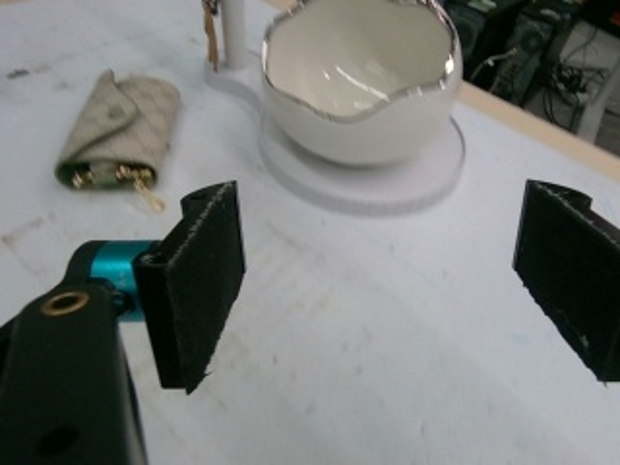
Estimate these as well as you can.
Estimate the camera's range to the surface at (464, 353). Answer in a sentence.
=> Looking through the camera, the surface at (464, 353) is about 22.7cm away.
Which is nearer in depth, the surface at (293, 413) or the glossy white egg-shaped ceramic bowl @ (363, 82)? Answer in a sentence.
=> Comparing how far the surface at (293, 413) and the glossy white egg-shaped ceramic bowl @ (363, 82) are from the camera, the nearer is the surface at (293, 413).
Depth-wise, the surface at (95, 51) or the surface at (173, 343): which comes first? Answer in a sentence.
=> Of the surface at (173, 343) and the surface at (95, 51), the one nearer the lens is the surface at (173, 343).
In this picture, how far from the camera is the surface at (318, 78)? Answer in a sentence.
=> The depth of the surface at (318, 78) is 32.2cm.
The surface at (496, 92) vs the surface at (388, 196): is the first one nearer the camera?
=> nope
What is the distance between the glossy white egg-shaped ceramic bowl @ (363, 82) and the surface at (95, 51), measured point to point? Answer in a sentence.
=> A string stretched from the glossy white egg-shaped ceramic bowl @ (363, 82) to the surface at (95, 51) would measure 26.9cm.
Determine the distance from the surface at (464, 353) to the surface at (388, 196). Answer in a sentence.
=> Taking depth into account, the surface at (464, 353) and the surface at (388, 196) are 11.4cm apart.
